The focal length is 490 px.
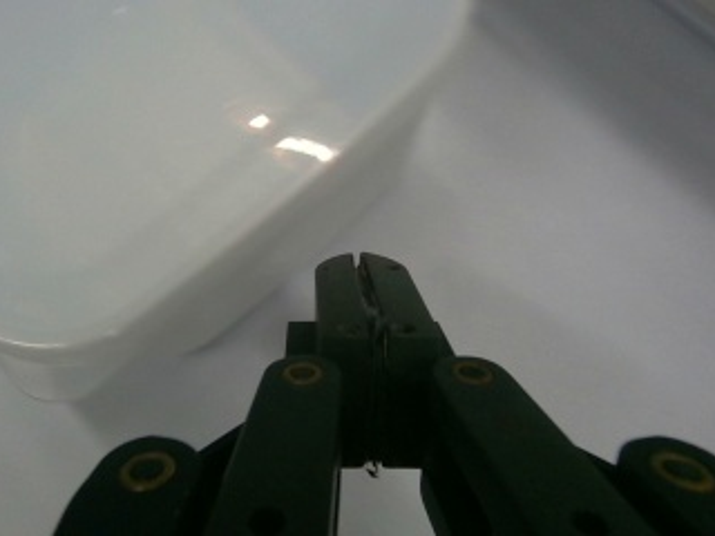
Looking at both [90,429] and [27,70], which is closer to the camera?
[90,429]

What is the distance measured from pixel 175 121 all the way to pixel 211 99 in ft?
0.05

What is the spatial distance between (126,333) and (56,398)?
2.7 centimetres

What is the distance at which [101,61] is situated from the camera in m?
0.16

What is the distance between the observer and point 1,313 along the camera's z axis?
141 mm

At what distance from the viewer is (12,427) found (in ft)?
0.44

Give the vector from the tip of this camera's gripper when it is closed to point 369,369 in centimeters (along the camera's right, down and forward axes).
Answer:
(0.3, 0.8, -3.2)

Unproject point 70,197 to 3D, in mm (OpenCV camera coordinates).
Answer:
(-94, -23, 151)

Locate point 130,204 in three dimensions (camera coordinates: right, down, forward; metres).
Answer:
(-0.073, -0.021, 0.151)

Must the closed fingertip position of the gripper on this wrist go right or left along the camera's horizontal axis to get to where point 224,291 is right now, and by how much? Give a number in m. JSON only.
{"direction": "left", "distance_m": 0.040}

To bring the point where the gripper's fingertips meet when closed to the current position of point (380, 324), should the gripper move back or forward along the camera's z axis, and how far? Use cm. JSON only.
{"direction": "back", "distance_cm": 2.7}

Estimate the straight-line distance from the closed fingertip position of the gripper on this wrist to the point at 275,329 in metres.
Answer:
0.04

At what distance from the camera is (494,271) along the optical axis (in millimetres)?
150

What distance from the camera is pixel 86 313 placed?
0.466ft

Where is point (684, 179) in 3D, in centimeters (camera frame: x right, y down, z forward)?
(10.1, -2.7, 15.9)

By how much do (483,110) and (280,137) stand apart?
0.220ft

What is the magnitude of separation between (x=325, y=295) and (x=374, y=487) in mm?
68

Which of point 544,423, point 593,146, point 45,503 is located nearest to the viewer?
point 544,423

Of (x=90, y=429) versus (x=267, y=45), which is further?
(x=267, y=45)

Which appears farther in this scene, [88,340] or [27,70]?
[27,70]

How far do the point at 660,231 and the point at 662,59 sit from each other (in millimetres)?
60

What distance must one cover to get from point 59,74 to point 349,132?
0.343 feet

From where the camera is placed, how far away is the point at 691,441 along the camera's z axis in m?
0.14

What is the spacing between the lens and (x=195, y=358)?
0.14 meters

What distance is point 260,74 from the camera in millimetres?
163

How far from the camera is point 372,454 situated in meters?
0.08

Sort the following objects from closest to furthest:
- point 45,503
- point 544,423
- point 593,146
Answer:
point 544,423 → point 45,503 → point 593,146
